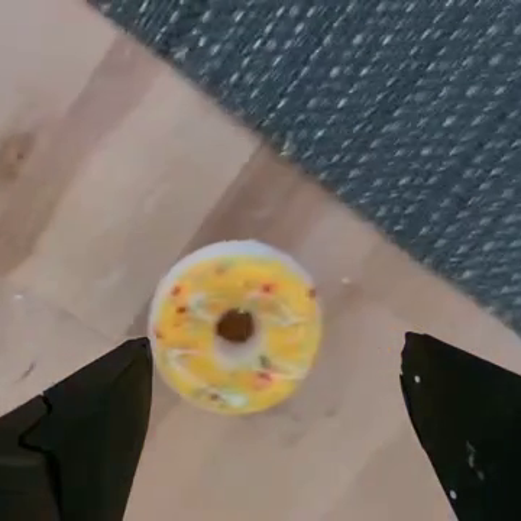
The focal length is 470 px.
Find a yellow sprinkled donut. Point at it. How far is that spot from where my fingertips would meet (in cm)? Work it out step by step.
Where the fingertips would meet: at (272, 347), depth ≈ 11.0 cm
Yellow sprinkled donut: at (233, 316), depth ≈ 12.6 cm
Forward = object depth - fingertip depth = 12.6 - 11.0 = 1.6 cm
Right of the fingertips ≈ -0.9 cm
Down from the fingertips ≈ -0.5 cm
Total distance = sqrt(forward^2 + right^2 + down^2) = sqrt(1.6^2 + (-0.9)^2 + (-0.5)^2) = 1.9 cm
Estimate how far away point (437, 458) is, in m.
0.090
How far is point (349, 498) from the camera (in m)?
0.196
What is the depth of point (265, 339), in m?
0.128
